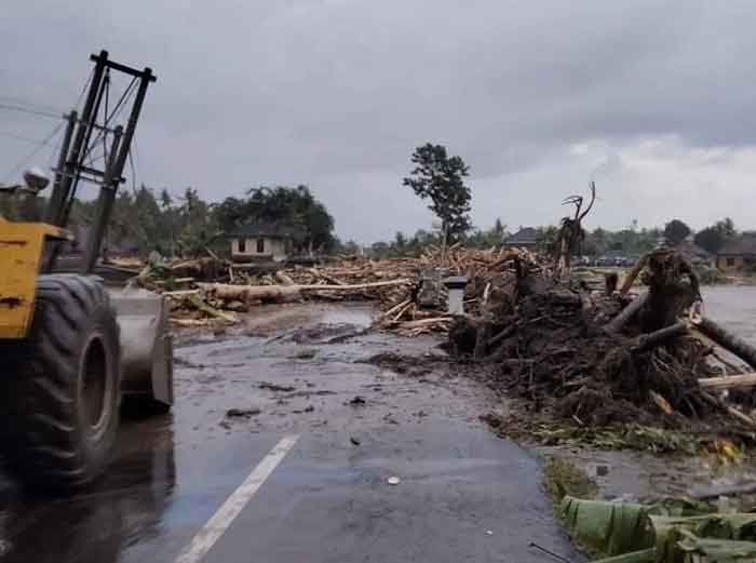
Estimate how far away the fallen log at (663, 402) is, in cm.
711.3
